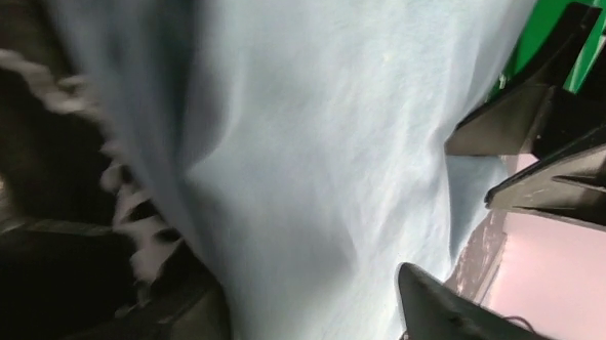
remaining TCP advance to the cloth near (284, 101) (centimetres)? 1.3
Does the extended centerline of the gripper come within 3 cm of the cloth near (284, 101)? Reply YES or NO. NO
